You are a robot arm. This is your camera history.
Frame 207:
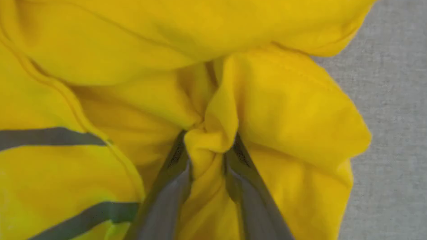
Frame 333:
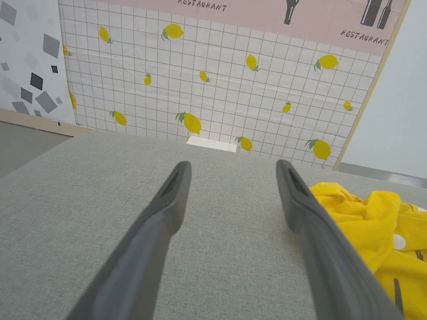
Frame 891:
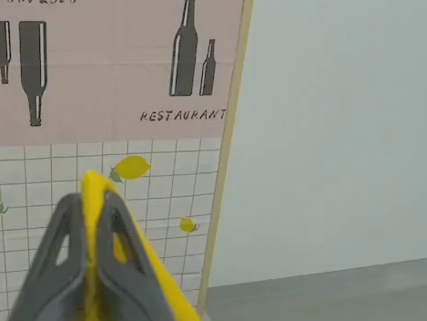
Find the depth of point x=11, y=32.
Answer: Depth: 65.9 cm.
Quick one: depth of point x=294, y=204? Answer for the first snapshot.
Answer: Maybe 9.9 cm.
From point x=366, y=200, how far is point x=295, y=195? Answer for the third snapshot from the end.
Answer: Roughly 4.4 cm.
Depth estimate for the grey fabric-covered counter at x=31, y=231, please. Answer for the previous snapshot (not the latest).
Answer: 24.3 cm or so.
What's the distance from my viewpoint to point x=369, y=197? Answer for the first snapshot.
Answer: The camera is 11.3 cm from point x=369, y=197.
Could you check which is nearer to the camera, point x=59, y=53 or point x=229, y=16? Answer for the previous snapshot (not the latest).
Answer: Point x=229, y=16 is in front.
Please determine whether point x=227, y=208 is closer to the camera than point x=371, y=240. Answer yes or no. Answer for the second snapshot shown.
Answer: no
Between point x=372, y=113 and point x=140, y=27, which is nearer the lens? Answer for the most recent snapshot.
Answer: Point x=140, y=27 is closer.
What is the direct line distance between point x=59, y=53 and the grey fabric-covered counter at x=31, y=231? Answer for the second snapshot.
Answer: 93.7 cm or so.
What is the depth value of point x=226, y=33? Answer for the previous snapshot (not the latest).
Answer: 76.0 cm.
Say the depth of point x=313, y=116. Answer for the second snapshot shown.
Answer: Estimated at 85.4 cm.
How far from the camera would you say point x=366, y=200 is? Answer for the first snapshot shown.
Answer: Around 11.3 cm.
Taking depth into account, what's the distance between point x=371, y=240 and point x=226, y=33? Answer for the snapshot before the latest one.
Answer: Estimated: 78.0 cm.
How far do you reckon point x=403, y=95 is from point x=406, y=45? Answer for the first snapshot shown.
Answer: It comes to 2.3 cm.
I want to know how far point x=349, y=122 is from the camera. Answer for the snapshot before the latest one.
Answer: 84.1 cm, roughly.
